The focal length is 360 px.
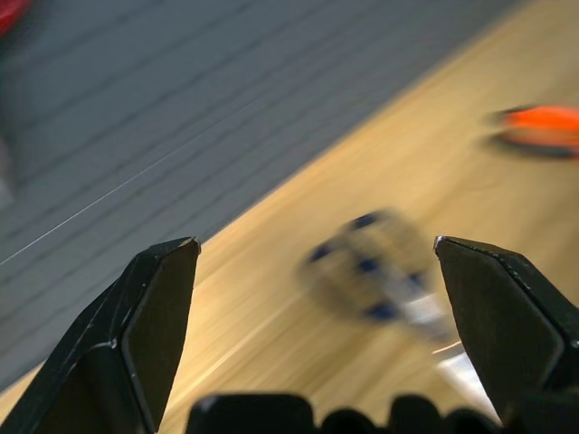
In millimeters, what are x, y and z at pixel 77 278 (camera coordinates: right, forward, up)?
(-165, 274, -46)

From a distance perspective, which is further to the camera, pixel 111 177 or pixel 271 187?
pixel 271 187

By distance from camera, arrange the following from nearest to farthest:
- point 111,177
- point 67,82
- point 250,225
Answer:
point 67,82
point 111,177
point 250,225

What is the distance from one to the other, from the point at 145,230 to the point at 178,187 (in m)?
0.04

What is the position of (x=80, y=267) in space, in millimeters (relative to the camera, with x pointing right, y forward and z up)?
(-161, 270, -37)

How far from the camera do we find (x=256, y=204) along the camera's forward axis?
12.12 inches

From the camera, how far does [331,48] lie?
1.003ft

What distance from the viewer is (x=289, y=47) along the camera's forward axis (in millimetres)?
278

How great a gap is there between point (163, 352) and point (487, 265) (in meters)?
0.07

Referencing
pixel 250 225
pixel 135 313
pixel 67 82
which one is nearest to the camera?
pixel 135 313

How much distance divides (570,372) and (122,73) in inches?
9.58

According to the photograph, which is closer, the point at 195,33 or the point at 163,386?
the point at 163,386

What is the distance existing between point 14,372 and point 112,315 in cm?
29.2

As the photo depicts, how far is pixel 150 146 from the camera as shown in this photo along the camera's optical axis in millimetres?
252

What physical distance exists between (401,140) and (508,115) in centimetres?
10.2

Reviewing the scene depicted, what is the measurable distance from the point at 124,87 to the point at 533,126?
13.33 inches

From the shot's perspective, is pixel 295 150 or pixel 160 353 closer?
pixel 160 353

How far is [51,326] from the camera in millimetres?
281

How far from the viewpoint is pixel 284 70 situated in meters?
0.29

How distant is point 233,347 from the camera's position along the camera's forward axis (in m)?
0.26

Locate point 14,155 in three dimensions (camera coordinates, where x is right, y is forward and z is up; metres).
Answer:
(-0.159, 0.203, 0.037)

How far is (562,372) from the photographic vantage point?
61 mm

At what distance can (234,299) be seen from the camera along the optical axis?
0.27 metres
